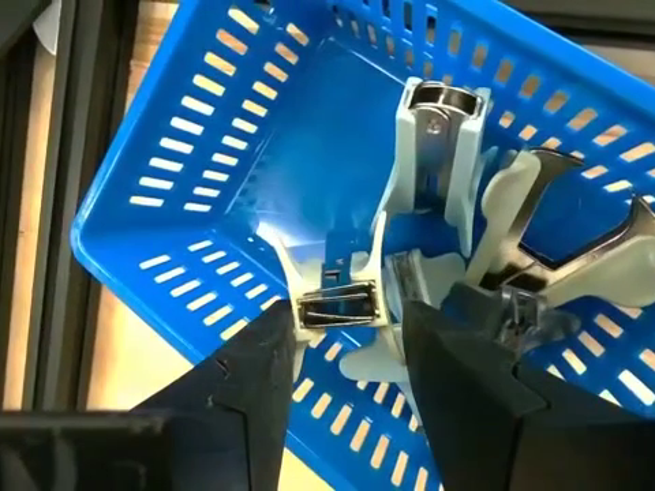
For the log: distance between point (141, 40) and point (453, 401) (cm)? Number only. 17.6
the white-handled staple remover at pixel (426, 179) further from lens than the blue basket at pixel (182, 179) no
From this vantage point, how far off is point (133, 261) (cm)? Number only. 13.6
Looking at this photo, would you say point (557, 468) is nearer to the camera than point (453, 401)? yes
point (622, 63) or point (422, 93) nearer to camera point (422, 93)
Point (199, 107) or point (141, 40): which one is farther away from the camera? point (141, 40)
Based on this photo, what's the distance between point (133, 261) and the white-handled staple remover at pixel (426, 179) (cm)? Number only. 9.2
